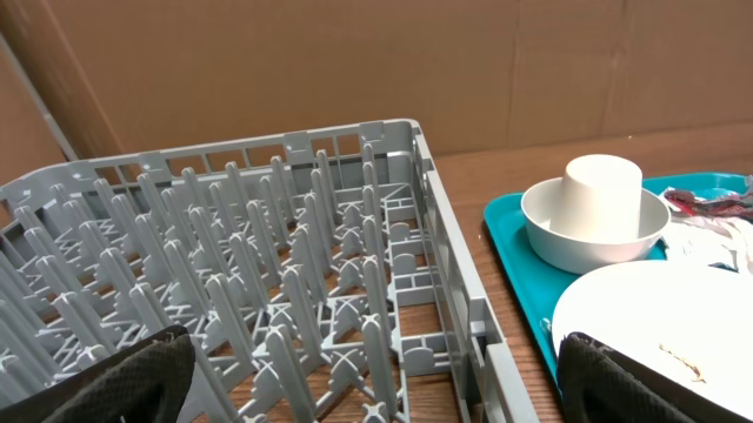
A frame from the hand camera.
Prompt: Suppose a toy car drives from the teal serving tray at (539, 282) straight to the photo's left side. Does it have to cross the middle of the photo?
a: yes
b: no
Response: a

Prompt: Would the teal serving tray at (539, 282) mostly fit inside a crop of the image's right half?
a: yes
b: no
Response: a

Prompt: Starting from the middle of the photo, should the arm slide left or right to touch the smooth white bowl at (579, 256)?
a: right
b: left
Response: a

